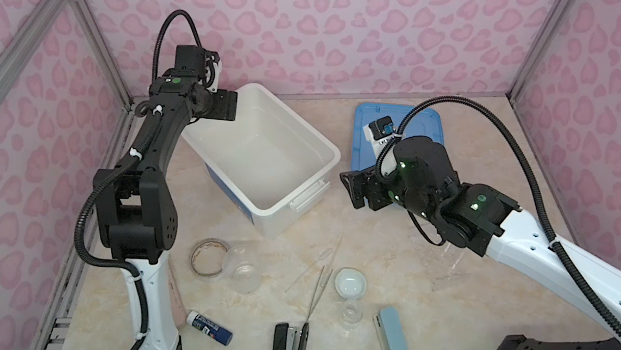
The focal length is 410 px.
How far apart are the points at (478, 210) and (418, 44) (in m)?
0.706
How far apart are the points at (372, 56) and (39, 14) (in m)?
0.816
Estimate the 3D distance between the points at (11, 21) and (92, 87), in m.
0.313
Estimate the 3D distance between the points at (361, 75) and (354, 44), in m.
0.115
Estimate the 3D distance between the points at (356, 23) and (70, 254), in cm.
91.5
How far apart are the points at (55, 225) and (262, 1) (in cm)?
72.5
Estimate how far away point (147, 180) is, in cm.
54.6
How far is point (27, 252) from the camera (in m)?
0.829
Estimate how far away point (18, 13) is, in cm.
82.0
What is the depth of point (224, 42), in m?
1.127
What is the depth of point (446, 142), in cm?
110.9
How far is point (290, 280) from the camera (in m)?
0.885
